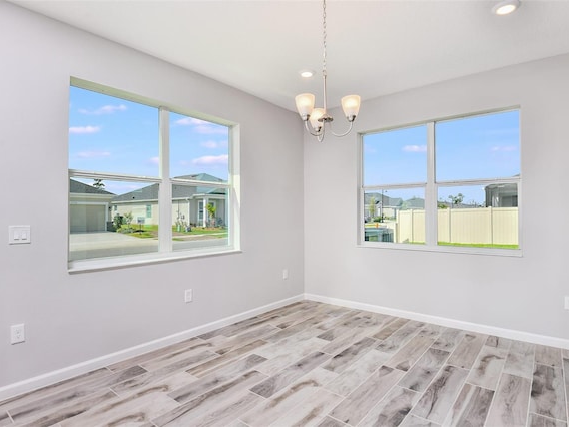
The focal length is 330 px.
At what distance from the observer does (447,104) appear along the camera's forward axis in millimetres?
3652

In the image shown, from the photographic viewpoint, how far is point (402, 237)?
13.4 feet

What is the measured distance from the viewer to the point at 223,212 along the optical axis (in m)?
3.93

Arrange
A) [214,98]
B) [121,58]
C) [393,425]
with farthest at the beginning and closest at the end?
[214,98], [121,58], [393,425]

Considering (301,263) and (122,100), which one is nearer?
(122,100)

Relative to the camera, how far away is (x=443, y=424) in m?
1.95

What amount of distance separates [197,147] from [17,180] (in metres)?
1.68

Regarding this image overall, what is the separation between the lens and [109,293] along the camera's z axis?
2758 millimetres

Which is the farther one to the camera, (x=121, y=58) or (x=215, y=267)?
(x=215, y=267)

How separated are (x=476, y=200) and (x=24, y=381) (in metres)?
4.26

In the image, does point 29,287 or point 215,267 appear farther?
point 215,267

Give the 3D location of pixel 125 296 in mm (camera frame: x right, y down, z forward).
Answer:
(-1354, 705, 2859)

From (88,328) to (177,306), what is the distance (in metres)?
0.80

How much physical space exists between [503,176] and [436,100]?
1085 millimetres

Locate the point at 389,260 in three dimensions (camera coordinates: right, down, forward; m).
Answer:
(1.28, 0.57, 4.08)

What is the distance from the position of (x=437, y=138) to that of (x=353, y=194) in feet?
3.89

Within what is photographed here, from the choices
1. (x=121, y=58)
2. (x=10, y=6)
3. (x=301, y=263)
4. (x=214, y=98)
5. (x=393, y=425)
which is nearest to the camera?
(x=393, y=425)

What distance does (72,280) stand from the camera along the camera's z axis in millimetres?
2554

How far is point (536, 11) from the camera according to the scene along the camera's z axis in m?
2.38

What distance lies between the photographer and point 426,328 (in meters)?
3.57

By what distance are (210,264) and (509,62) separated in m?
3.58

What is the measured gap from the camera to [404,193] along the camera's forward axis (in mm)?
4097

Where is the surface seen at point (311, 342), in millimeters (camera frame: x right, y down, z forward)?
(253, 1231, 3198)
